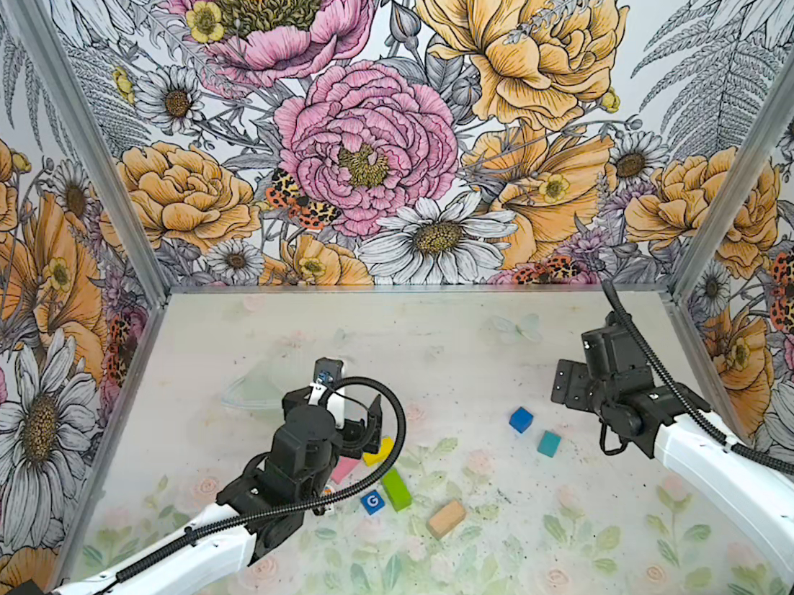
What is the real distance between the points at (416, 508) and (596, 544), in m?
0.292
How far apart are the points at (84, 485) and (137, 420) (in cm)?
14.1
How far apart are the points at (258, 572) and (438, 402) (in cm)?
43.3
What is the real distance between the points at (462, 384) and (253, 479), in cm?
53.1
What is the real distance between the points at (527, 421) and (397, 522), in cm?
30.3
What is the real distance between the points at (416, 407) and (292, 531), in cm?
45.1
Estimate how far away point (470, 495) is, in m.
0.928
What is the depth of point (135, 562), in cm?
49.4
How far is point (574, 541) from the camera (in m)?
0.880
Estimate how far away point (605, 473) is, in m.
0.947
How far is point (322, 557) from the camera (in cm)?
86.4
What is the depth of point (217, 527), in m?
0.536
